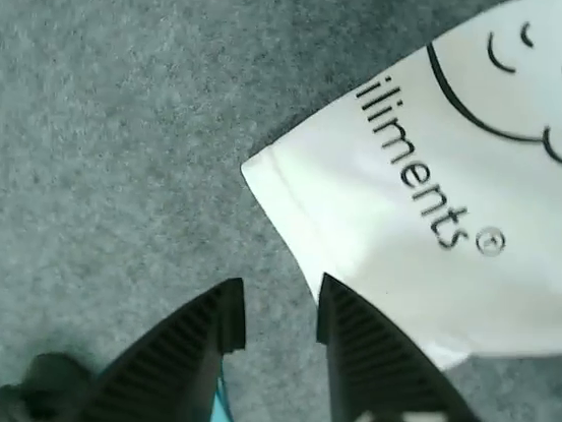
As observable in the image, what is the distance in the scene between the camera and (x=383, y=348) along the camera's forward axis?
9.8cm

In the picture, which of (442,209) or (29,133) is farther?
(29,133)

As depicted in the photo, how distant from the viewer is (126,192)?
260mm

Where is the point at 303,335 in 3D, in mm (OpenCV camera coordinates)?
(12, 65, 242)

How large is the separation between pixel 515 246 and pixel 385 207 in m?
0.06

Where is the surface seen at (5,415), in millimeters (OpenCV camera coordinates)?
(-144, 107, 237)

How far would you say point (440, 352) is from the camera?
226mm

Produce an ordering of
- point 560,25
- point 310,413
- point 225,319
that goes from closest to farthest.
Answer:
1. point 225,319
2. point 560,25
3. point 310,413

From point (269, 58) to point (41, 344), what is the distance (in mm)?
222

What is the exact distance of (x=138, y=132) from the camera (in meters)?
0.26

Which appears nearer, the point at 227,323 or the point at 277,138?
the point at 227,323

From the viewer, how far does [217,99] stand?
243 mm

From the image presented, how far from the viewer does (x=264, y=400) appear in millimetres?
250

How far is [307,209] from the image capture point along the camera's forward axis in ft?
0.78

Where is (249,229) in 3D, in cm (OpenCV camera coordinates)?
(-1.7, 1.0, 24.5)

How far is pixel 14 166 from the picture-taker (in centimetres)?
27.8

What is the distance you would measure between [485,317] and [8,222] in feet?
0.91

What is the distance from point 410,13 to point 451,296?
0.14 metres

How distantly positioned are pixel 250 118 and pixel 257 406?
0.510 feet

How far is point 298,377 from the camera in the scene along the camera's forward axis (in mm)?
244

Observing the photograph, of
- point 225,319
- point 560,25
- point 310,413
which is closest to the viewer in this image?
point 225,319

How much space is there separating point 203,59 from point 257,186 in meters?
0.07

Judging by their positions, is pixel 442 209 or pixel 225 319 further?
pixel 442 209
